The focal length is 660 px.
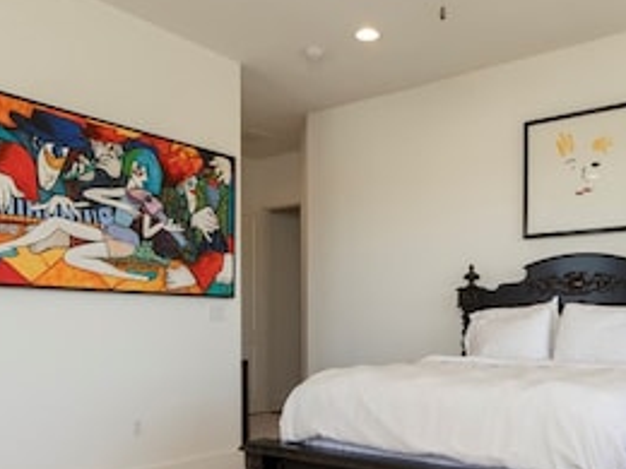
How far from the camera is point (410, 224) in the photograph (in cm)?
533

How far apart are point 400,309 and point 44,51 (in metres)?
3.02

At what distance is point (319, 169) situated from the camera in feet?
19.8

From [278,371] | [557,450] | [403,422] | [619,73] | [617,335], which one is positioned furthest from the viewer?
[278,371]

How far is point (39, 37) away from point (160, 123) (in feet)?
2.74

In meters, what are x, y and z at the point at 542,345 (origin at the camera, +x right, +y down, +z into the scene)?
(1.40, 0.68, 3.84)

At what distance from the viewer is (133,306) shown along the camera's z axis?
4208mm

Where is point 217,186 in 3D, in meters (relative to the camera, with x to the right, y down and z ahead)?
(-0.65, -0.30, 4.77)

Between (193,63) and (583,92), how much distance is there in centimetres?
266

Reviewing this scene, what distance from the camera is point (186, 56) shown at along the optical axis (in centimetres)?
473

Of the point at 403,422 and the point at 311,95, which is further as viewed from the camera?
the point at 311,95

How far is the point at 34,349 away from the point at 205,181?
161cm

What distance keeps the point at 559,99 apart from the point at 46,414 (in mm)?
3848

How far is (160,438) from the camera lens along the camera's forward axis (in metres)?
4.24

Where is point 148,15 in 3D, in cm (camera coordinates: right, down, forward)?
(-100, -132, 440)

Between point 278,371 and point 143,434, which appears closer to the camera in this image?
point 143,434

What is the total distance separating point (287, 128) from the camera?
6667 millimetres

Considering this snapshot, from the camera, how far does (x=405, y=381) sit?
9.00ft

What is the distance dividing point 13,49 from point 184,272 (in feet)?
5.17

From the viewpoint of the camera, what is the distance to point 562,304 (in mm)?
4190

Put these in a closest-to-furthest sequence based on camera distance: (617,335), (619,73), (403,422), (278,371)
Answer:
(403,422), (617,335), (619,73), (278,371)

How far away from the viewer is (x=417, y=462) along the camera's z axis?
2509 mm

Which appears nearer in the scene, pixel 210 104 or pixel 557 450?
pixel 557 450
